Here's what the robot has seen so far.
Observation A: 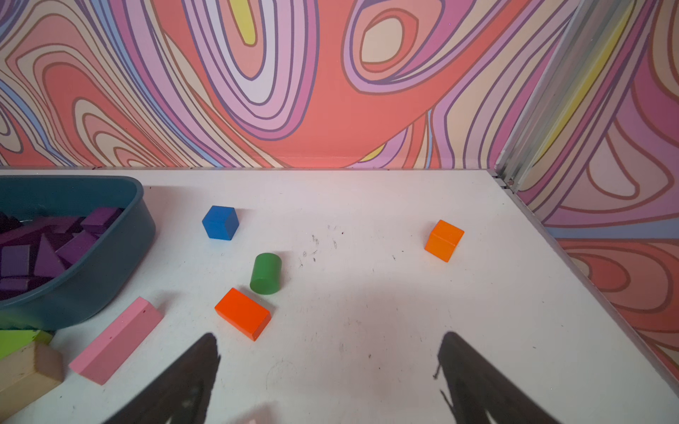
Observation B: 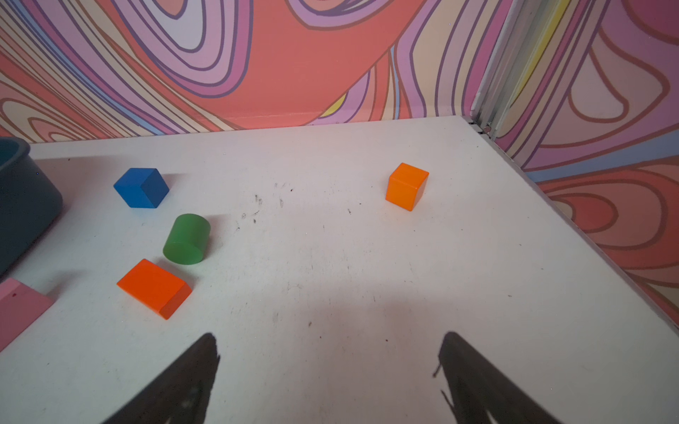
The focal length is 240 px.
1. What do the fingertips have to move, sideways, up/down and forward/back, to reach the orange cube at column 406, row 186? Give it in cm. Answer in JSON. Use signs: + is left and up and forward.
{"left_cm": -7.4, "up_cm": 0.5, "forward_cm": 15.6}
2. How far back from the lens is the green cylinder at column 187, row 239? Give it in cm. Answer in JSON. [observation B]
{"answer_cm": 19.5}
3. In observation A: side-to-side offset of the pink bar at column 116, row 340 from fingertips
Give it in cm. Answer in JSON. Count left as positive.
{"left_cm": 18.1}
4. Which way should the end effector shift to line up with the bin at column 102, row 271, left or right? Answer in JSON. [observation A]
{"answer": "left"}
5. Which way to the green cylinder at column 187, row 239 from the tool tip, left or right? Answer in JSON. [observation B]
{"answer": "left"}
